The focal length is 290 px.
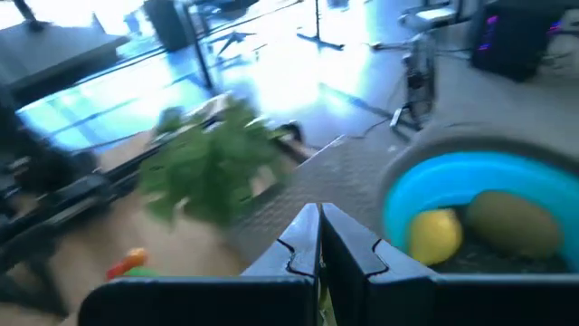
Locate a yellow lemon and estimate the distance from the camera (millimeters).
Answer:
(434, 234), 250 millimeters

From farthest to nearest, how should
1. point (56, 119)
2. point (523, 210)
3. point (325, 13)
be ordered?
point (325, 13) → point (56, 119) → point (523, 210)

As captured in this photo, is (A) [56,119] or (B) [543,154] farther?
(A) [56,119]

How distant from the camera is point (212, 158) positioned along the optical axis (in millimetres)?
315

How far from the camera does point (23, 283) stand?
0.798ft

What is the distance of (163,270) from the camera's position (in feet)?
1.467

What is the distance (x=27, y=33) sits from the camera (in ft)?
3.132

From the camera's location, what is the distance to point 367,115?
6.939 ft

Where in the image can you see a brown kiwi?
(511, 222)

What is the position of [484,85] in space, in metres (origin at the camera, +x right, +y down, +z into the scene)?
(1.454, -0.598, 2.231)

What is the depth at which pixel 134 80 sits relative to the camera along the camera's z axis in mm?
2905

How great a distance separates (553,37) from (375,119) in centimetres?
137.1

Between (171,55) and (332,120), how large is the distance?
2.214 m

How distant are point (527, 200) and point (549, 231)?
0.097ft

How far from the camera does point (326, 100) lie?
2317mm

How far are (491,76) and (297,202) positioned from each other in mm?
2627

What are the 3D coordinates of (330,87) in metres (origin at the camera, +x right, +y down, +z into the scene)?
(0.294, -0.636, 2.455)

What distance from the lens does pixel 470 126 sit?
28.7cm

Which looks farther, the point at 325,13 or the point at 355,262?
the point at 325,13
